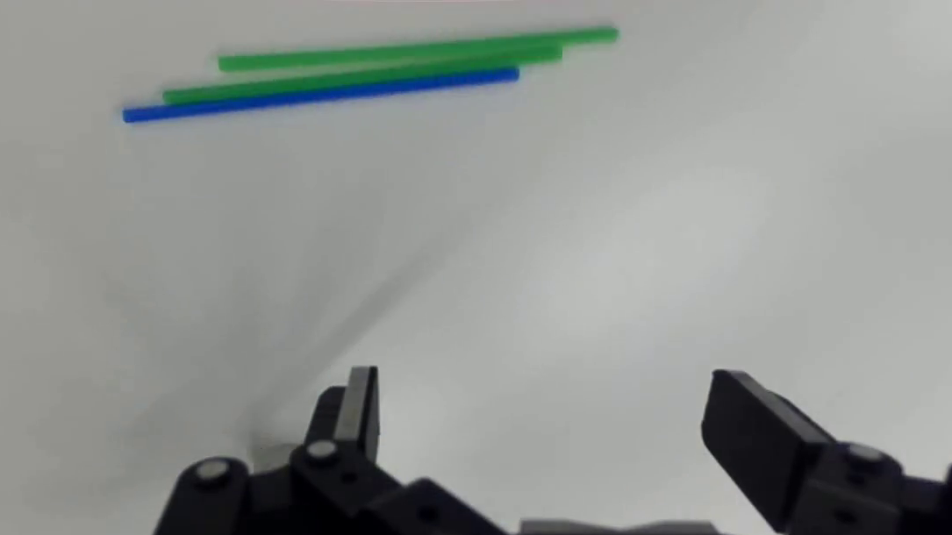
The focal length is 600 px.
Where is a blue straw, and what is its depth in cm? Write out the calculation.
Location: (153, 112)
Edges: (123, 116), (518, 74)
Span in the image = √((518 - 123)² + (116 - 74)²) = 397 px
Real span ≈ 25.1 cm
Depth = focal length × real span / span in the image = 600 × 25.1 / 397 = 37.9 cm
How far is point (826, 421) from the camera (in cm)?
63.9
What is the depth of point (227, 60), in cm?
36.3
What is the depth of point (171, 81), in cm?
36.5
